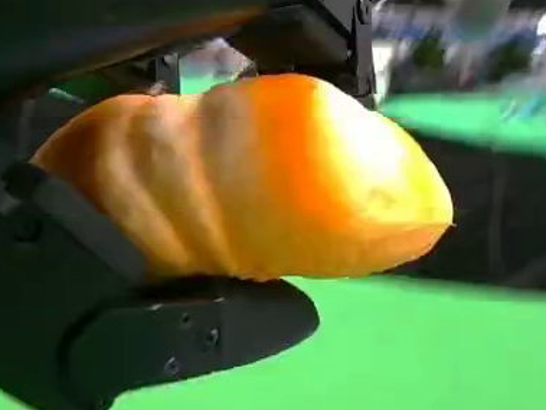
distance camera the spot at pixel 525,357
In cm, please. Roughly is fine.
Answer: Its depth is about 33 centimeters.
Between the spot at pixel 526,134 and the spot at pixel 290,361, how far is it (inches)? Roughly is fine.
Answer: That's roughly 24 inches.
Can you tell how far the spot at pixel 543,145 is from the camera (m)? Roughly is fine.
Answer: Close to 0.78 meters.
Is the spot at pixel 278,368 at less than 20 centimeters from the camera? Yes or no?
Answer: no
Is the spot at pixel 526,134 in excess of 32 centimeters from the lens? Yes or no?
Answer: yes
